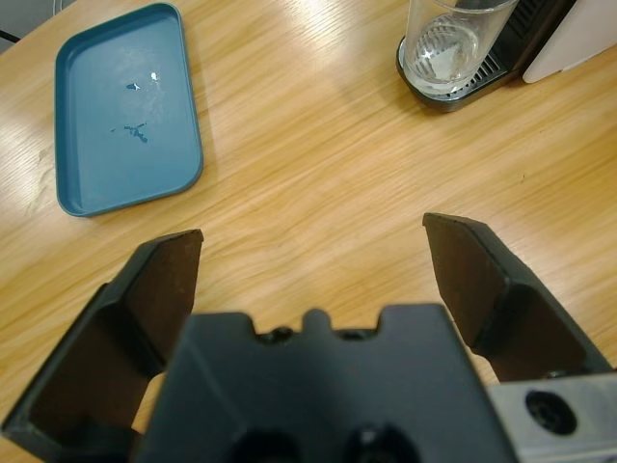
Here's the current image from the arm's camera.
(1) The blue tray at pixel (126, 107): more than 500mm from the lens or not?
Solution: No.
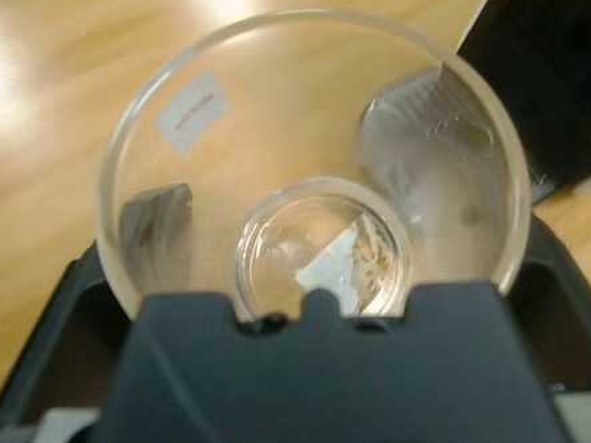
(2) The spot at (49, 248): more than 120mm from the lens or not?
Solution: Yes.
